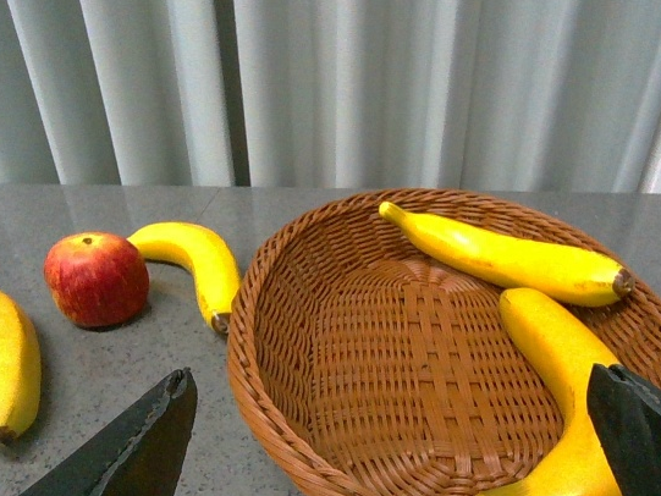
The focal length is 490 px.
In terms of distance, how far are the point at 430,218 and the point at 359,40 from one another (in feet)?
0.91

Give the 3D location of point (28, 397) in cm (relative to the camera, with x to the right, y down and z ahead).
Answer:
(-17.8, 8.9, 28.4)

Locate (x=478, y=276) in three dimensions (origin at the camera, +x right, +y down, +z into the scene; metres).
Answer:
(0.119, 0.023, 0.390)

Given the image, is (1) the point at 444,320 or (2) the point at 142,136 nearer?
(1) the point at 444,320

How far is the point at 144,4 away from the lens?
1.938 feet

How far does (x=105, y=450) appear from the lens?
73mm

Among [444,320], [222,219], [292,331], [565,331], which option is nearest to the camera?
[565,331]

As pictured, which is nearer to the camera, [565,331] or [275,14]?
[565,331]

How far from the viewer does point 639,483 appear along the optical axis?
84 millimetres

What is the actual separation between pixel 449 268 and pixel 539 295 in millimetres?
102

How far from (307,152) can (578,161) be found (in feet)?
1.20

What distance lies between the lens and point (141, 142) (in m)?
0.65

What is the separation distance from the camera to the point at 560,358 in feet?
0.90

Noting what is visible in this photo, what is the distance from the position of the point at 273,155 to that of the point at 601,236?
1.337 feet

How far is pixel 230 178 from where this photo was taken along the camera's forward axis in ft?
2.16

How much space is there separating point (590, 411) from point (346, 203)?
1.094 feet

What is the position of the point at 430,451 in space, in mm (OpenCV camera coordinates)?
(54, 110, 258)

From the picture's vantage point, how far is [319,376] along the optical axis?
308 millimetres

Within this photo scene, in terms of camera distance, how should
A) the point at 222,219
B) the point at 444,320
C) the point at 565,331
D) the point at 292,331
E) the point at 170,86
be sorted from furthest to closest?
1. the point at 170,86
2. the point at 222,219
3. the point at 444,320
4. the point at 292,331
5. the point at 565,331

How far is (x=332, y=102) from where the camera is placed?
2.070ft

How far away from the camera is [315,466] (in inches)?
7.31

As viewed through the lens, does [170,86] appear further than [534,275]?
Yes
